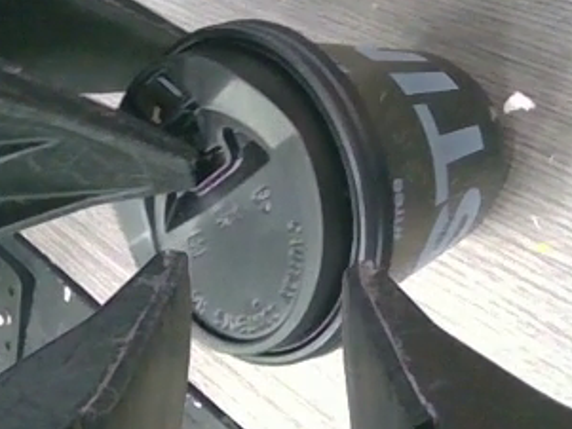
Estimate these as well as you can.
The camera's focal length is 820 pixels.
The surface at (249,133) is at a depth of 19 centimeters.
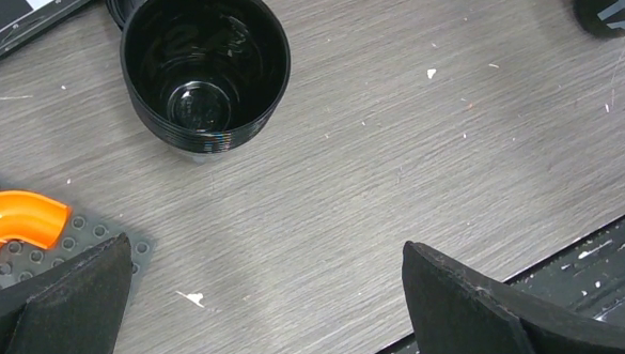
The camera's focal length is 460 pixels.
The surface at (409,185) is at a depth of 40 centimeters.
